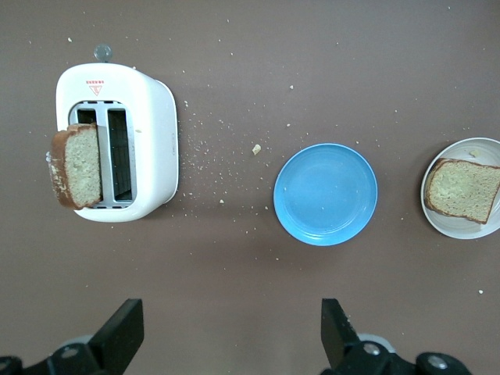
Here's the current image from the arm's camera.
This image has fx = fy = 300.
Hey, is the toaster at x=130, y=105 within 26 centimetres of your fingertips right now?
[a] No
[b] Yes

a

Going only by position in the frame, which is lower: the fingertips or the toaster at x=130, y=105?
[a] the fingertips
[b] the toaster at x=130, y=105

a

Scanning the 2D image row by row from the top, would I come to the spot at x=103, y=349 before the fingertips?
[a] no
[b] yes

a

